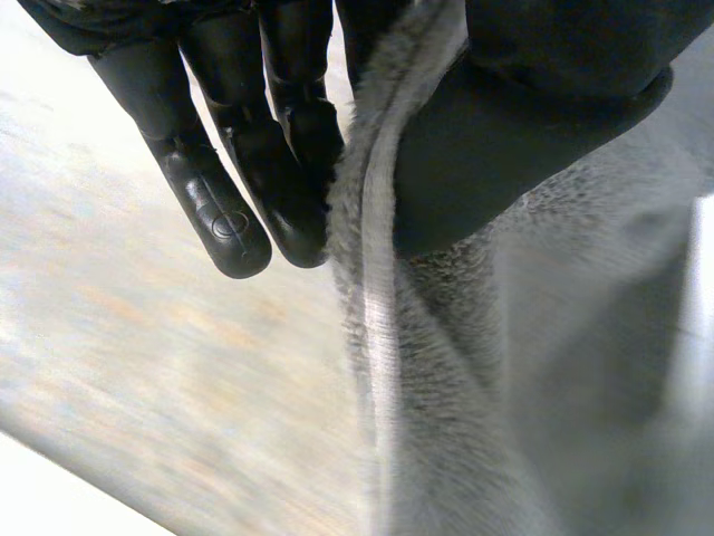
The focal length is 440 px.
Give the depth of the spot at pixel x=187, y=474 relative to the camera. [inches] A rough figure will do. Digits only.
23
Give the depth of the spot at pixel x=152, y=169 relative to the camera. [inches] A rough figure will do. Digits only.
25
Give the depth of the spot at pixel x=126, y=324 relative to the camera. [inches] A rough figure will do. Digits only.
24
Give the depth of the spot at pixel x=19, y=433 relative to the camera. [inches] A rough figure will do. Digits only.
24
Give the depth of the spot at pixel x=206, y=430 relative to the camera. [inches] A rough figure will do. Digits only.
24
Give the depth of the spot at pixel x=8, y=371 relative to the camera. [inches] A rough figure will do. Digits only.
24
